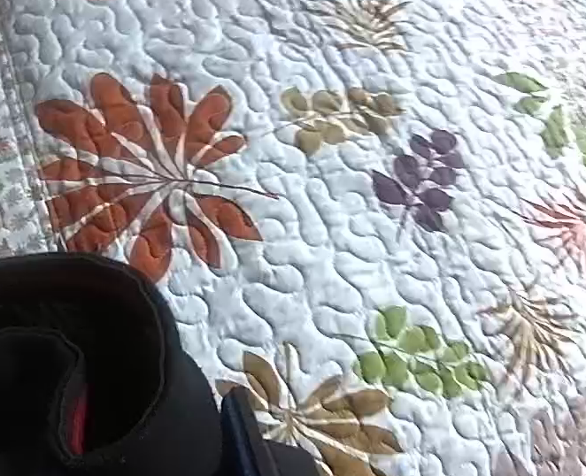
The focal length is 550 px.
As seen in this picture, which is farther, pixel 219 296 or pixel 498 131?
pixel 498 131

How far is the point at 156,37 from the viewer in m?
0.401

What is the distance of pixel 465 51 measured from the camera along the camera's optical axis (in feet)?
1.490

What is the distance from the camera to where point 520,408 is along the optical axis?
35.6cm

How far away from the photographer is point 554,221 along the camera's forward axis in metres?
0.417

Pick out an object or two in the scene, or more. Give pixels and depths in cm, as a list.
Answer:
- bed (329, 34): 43.1 cm

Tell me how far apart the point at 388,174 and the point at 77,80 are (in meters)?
0.243

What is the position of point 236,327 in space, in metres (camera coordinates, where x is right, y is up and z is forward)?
(-0.035, -0.057, 0.341)

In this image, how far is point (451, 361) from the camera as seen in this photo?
1.182 ft

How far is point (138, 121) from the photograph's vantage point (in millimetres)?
375

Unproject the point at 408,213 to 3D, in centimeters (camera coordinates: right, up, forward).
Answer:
(8.5, 1.8, 39.0)

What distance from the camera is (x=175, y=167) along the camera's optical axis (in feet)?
1.201

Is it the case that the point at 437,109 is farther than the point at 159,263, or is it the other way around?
the point at 437,109

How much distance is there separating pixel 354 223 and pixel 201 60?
16.8 cm

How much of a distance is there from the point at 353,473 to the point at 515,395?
0.434ft

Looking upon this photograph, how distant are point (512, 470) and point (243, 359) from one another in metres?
0.210

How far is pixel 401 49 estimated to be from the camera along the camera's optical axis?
43.9 centimetres
